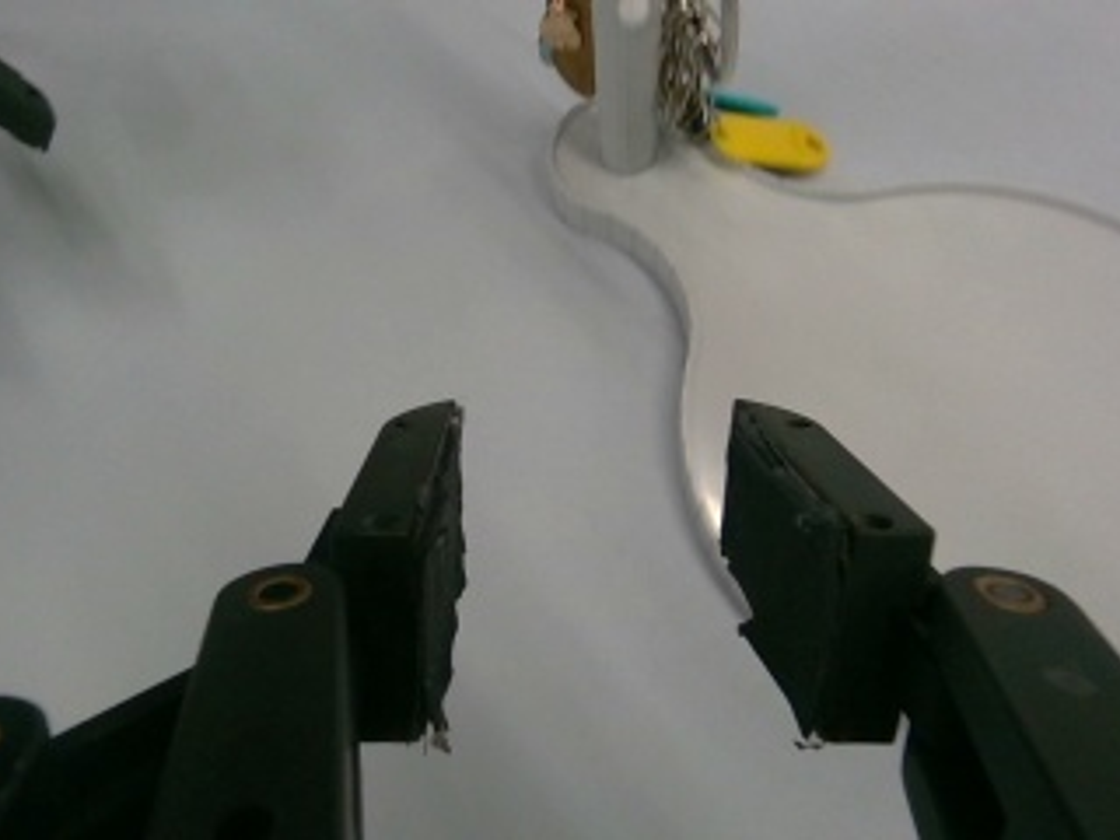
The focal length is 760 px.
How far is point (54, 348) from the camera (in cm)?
28.9
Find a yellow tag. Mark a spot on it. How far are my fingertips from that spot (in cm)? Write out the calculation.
Where the fingertips would meet: at (591, 463), depth ≈ 11.2 cm
Yellow tag: at (775, 145), depth ≈ 26.5 cm
Forward = object depth − fingertip depth = 26.5 − 11.2 = 15.3 cm
Right of the fingertips ≈ 7.7 cm
Down from the fingertips ≈ -10.2 cm
Total distance = √(forward² + right² + down²) = √(15.3² + 7.7² + (-10.2)²) = 19.9 cm
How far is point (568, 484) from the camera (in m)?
0.24
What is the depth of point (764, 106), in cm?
27.8
